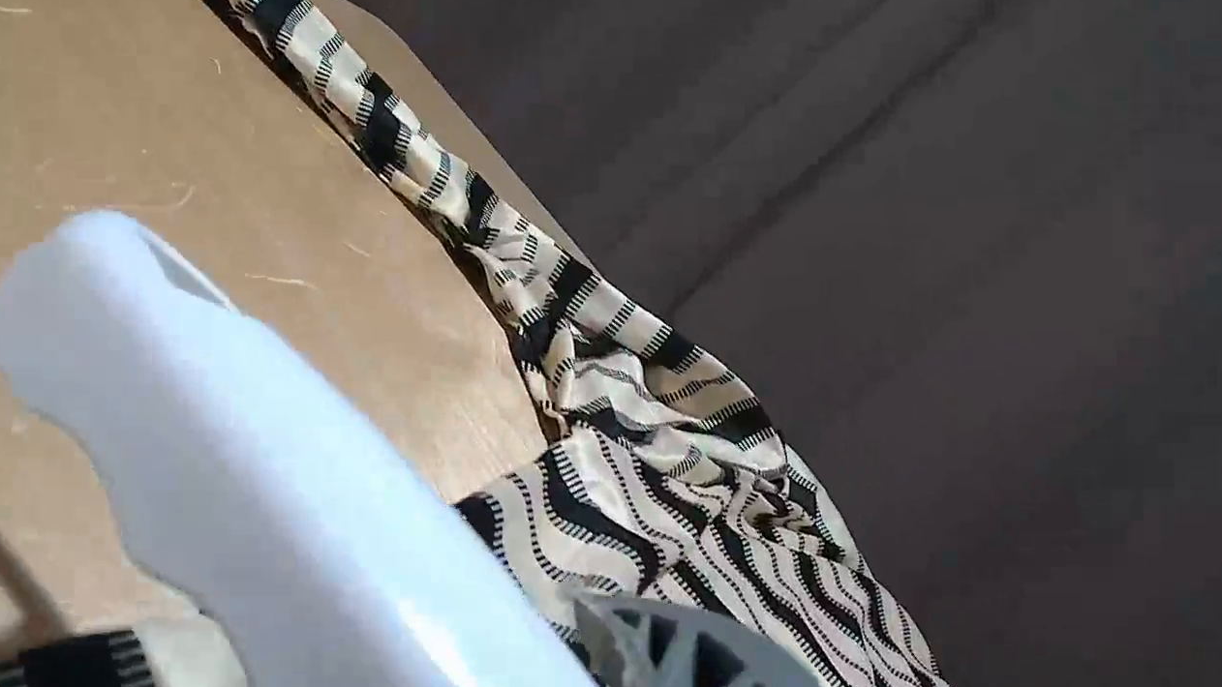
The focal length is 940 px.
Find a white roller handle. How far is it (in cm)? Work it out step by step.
Location: (404, 669)
Opposite edges: (212, 616), (396, 451)
Span in the image = sqrt((396 - 212)**2 + (616 - 451)**2) = 247 px
Real span ~ 2.5 cm
Depth = focal length * real span / span in the image = 940 * 2.5 / 247 = 9.5 cm
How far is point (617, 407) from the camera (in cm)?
33.3
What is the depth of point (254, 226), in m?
0.249
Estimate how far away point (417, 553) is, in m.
0.092
